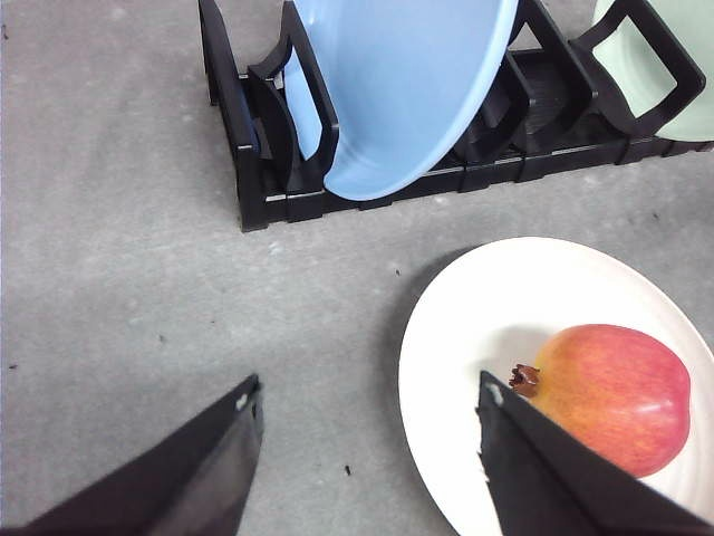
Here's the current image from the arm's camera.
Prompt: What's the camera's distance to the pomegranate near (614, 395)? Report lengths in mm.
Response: 236

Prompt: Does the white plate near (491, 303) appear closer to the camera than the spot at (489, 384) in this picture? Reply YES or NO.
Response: NO

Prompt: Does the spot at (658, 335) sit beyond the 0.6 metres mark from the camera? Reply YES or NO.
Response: NO

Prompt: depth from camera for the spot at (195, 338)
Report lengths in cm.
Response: 28.9

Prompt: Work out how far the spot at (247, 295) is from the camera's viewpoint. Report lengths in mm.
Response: 307

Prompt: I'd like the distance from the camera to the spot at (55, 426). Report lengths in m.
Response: 0.255

